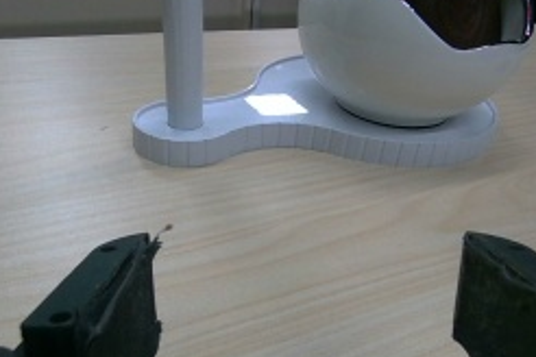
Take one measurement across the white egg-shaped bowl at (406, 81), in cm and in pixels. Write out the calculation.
Actual size ≈ 12.0 cm
Edges: (301, 37), (520, 62)
Apparent size = √((520 − 301)² + (62 − 37)²) = 220 px
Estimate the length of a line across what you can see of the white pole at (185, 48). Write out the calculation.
Actual size ≈ 1.9 cm
Edges: (164, 48), (201, 48)
Apparent size = 201 − 164 = 37 px
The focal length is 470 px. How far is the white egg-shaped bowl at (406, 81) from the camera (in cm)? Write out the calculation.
Depth = focal length × actual size ÷ apparent size = 470 × 12.0 ÷ 220 = 25.6 cm
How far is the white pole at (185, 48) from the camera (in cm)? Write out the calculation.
Depth = focal length × actual size ÷ apparent size = 470 × 1.9 ÷ 37 = 24.1 cm
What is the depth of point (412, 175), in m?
0.276
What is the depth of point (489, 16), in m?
0.277
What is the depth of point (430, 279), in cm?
20.2
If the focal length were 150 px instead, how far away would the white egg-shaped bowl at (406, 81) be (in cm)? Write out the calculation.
Depth = focal length × actual size ÷ apparent size = 150 × 12.0 ÷ 220 = 8.2 cm
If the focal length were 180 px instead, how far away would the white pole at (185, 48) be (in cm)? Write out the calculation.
Depth = focal length × actual size ÷ apparent size = 180 × 1.9 ÷ 37 = 9.2 cm
